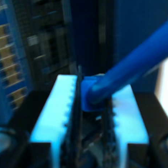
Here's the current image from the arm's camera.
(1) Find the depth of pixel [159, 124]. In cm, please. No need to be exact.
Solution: It's roughly 7 centimetres from the lens.
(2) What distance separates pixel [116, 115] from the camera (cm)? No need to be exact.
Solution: 8 centimetres or so.
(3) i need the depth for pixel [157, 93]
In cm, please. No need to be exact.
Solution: 40 centimetres.
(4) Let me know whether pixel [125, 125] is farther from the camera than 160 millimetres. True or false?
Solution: False
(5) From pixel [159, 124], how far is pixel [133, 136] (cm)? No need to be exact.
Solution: The distance is about 1 centimetre.
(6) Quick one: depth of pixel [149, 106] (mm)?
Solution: I'd estimate 81 millimetres.
